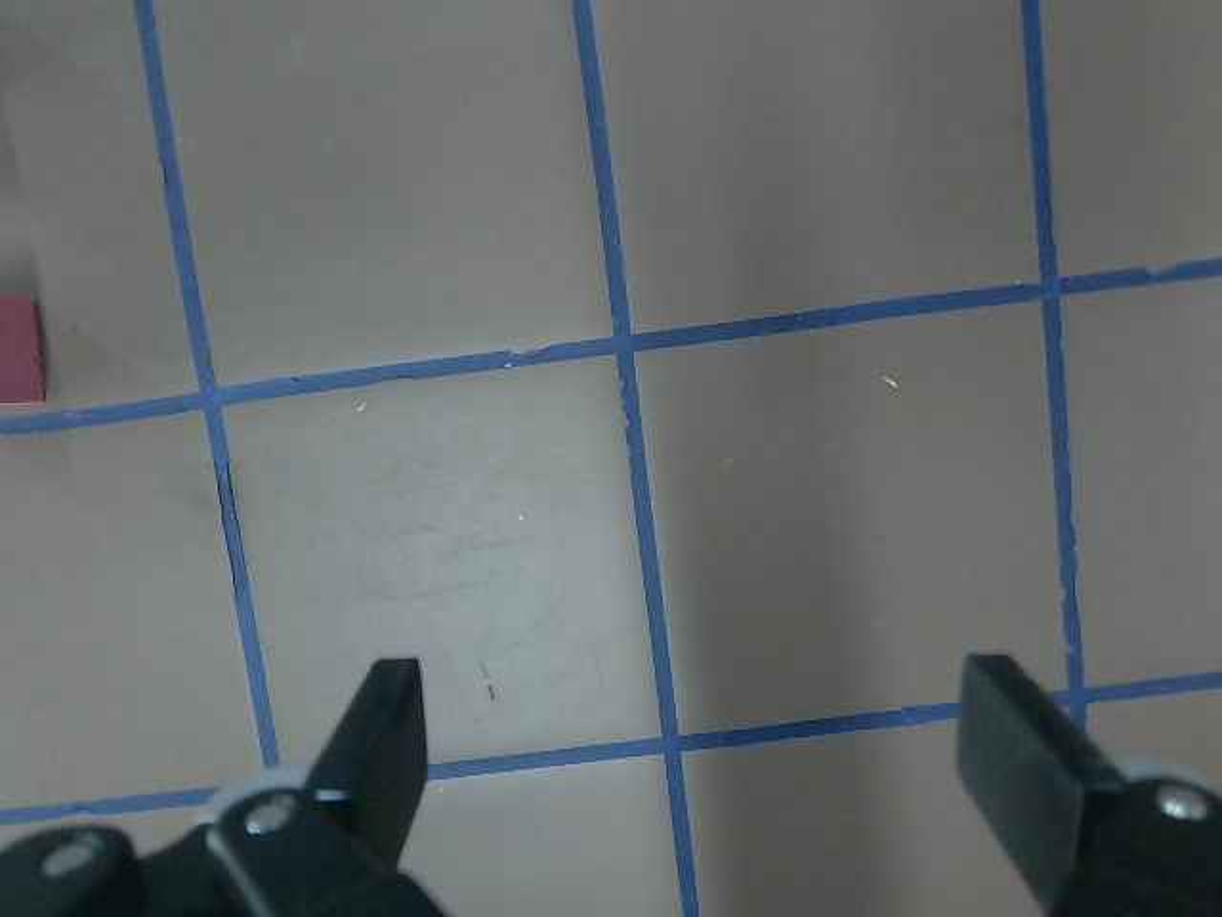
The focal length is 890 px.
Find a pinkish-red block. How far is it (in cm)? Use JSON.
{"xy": [20, 316], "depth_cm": 49.8}
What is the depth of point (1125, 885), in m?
0.080
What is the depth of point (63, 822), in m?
0.540
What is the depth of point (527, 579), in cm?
51.9
